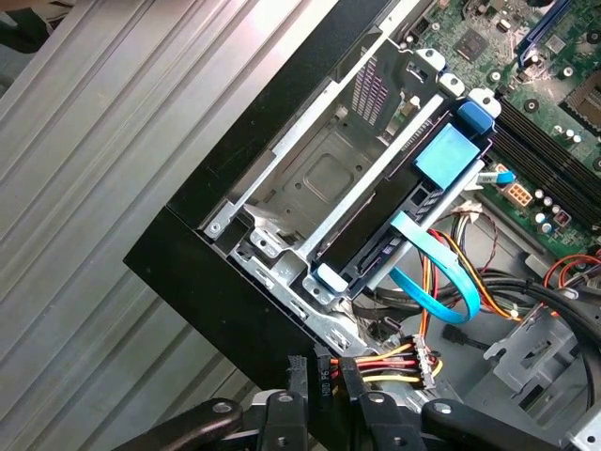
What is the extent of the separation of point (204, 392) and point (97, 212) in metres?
0.205

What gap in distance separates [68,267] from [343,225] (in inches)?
12.32

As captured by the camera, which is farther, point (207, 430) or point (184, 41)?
point (184, 41)

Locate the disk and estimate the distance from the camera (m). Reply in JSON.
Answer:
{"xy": [390, 240], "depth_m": 0.189}

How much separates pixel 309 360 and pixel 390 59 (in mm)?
159

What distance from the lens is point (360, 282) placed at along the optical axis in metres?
0.195

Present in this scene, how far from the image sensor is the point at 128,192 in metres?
0.363

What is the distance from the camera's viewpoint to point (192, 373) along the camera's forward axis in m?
0.358

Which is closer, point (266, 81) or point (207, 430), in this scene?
point (207, 430)

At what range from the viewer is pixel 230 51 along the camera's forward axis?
0.352m

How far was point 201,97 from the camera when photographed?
35.5 centimetres

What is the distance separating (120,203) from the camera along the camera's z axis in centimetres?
36.3

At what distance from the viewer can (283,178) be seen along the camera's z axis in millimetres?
341

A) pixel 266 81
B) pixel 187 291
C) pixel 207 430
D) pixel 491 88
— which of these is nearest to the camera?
pixel 207 430

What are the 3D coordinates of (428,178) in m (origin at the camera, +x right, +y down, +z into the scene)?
(0.064, -0.026, 0.184)

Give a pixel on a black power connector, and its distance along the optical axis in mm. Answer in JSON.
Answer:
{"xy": [321, 371], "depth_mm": 161}

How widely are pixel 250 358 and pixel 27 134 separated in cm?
35.5

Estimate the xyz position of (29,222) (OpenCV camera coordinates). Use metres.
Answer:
(-0.275, -0.008, 0.372)

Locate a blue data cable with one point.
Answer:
[456,271]

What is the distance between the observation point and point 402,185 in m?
0.187
